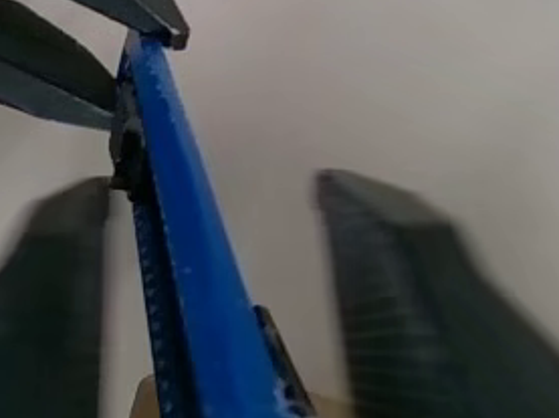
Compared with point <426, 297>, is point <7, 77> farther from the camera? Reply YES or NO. YES
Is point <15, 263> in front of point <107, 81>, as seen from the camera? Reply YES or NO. YES
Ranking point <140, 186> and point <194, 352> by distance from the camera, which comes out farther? point <140, 186>
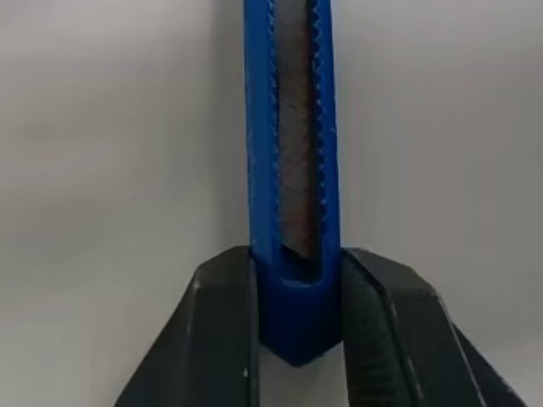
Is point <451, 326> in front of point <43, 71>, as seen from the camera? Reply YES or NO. YES
